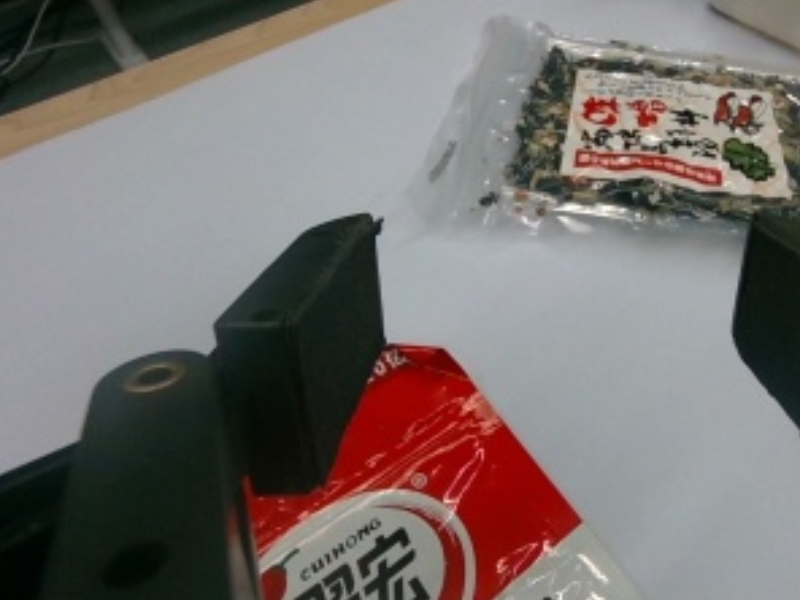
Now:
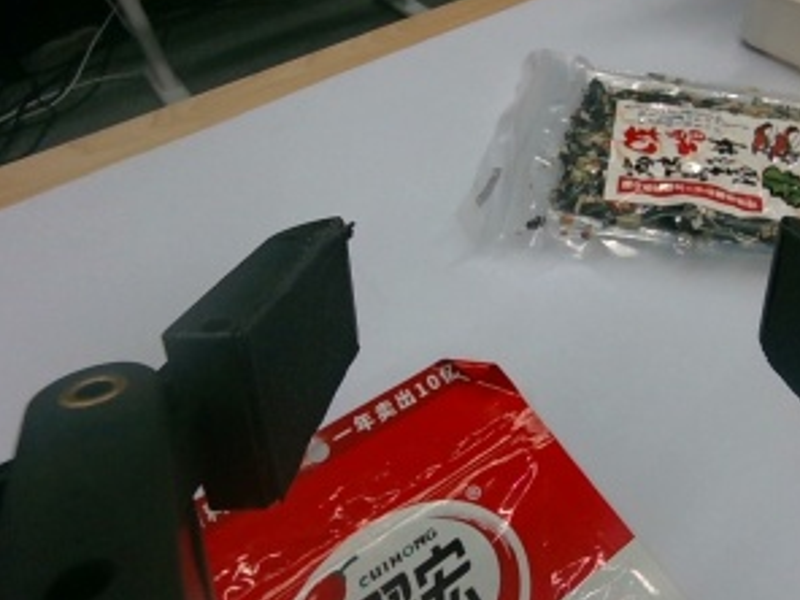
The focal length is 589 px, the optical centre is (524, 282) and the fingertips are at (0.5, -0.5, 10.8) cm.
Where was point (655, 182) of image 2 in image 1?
[613, 155]
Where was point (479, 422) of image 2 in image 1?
[426, 409]
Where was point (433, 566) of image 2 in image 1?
[377, 556]
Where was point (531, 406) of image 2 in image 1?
[479, 390]
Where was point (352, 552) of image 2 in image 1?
[294, 545]
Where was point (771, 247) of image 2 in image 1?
[736, 233]
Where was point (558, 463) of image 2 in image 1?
[506, 448]
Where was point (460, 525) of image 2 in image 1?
[406, 514]
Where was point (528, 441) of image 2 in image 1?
[475, 427]
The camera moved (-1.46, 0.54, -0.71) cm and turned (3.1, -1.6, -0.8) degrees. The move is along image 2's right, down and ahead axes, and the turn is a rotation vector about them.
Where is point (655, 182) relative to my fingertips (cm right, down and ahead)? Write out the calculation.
Match in image 1: (613, 155)
Lens distortion: small
With the camera's turn undone = (613, 155) rotated by (-3.1, 1.6, 0.8) degrees = (630, 189)
Shift in x = 630 - 655 = -25 px
Pixels from centre = 630 - 524 = 106 px
Depth = (focal length * move right - pixels from centre * move ahead) / shift = (589 * (-1.46) - 106 * (-0.71)) / (-25) = (-859.94 - (-75.26)) / (-25) = -784.68 / (-25) = 31.4 cm
Right of the camera = (x - centre x) * depth / focal length = (655 - 524) * 31.4 / 589 = 7.0 cm
Down from the camera = (y - centre y) * depth / focal length = (182 - 282) * 31.4 / 589 = -5.3 cm
From the fingertips = (right, down, depth) - fingertips = (7.0, -5.3, 31.4) - (0.5, -0.5, 10.8) = (6.5, -4.8, 20.6) cm
Would closing now pinch that exact spot? no
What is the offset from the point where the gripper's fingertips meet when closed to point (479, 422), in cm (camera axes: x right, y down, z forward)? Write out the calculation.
Match in image 1: (426, 409)
Lens distortion: small
With the camera's turn undone = (426, 409) rotated by (-3.1, 1.6, 0.8) degrees = (440, 441)
Shift in x = 440 - 479 = -39 px
Pixels from centre = 440 - 524 = -84 px
Depth = (focal length * move right - pixels from centre * move ahead) / shift = (589 * (-1.46) - (-84) * (-0.71)) / (-39) = (-859.94 - 59.64) / (-39) = -919.58 / (-39) = 23.6 cm
Right of the camera = (x - centre x) * depth / focal length = (479 - 524) * 23.6 / 589 = -1.8 cm
Down from the camera = (y - centre y) * depth / focal length = (422 - 282) * 23.6 / 589 = 5.6 cm
From the fingertips = (right, down, depth) - fingertips = (-1.8, 5.6, 23.6) - (0.5, -0.5, 10.8) = (-2.3, 6.1, 12.8) cm
Would closing now pinch that exact spot? no
